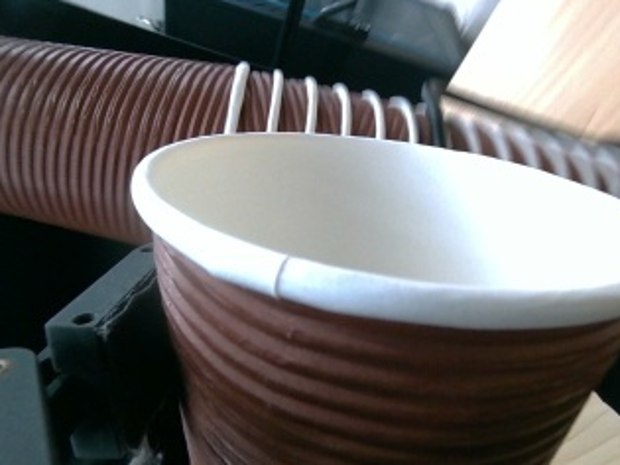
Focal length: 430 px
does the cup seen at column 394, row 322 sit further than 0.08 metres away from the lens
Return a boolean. false
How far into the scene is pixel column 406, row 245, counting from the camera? 0.096 metres.
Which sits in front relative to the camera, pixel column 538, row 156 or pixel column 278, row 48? That's pixel column 538, row 156.
